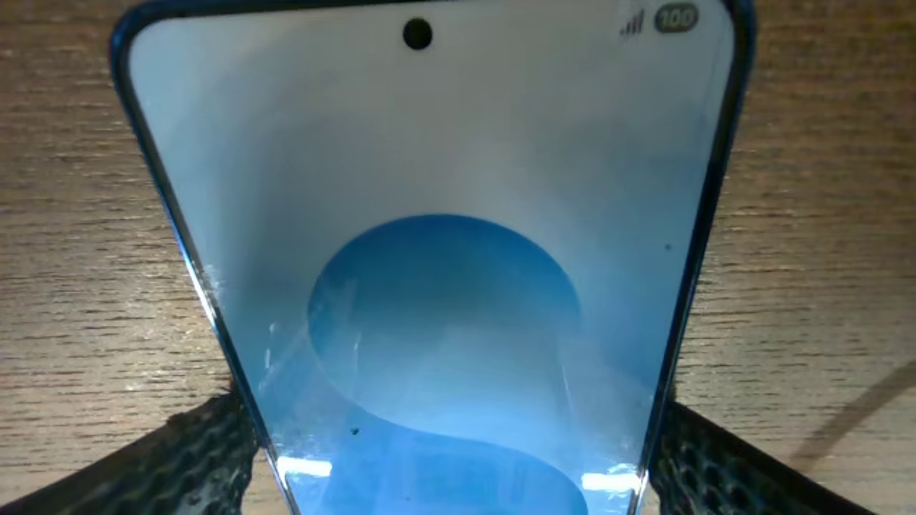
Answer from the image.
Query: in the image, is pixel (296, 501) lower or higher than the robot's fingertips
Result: lower
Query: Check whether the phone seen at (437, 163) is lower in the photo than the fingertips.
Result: no
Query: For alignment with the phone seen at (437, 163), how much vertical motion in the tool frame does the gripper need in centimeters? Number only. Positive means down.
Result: -5.7
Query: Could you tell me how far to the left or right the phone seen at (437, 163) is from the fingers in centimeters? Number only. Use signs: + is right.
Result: -0.2
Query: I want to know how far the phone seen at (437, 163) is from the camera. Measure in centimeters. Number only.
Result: 5.9
